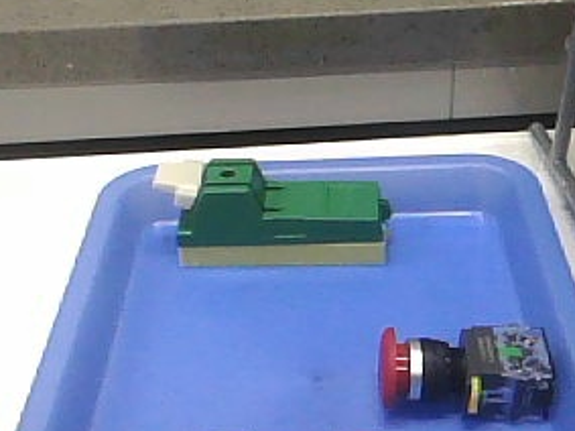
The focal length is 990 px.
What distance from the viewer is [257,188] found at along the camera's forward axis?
55.2 cm

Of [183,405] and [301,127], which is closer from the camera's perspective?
[183,405]

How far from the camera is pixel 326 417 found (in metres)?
0.469

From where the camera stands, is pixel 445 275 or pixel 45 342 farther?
pixel 445 275

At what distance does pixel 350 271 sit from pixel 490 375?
0.132 m

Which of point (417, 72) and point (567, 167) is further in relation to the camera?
point (417, 72)

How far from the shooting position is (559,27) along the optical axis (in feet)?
2.088

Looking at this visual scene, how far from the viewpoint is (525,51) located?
0.647 metres

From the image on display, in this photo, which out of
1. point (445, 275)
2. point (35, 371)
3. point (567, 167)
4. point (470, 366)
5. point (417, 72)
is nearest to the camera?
point (470, 366)

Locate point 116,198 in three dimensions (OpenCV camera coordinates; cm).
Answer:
(-10.0, -1.0, 58.4)

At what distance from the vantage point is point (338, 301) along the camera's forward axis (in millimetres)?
539

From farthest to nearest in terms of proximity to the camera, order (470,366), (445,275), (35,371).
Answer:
1. (445,275)
2. (35,371)
3. (470,366)

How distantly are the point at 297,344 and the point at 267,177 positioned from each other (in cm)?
12.1

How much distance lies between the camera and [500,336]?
0.463 metres

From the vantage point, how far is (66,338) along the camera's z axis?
48.6 cm

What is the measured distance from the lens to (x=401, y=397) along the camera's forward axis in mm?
460

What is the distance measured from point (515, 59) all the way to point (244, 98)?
18.1 cm

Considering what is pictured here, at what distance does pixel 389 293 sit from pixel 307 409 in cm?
9.5

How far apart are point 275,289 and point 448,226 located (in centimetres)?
11.4

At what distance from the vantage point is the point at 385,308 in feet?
1.746

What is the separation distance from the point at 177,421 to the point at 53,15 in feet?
1.008

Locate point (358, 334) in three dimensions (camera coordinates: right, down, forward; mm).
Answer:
(37, 61, 515)

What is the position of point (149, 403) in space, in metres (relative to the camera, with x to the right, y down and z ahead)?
(-0.066, 0.090, 0.483)
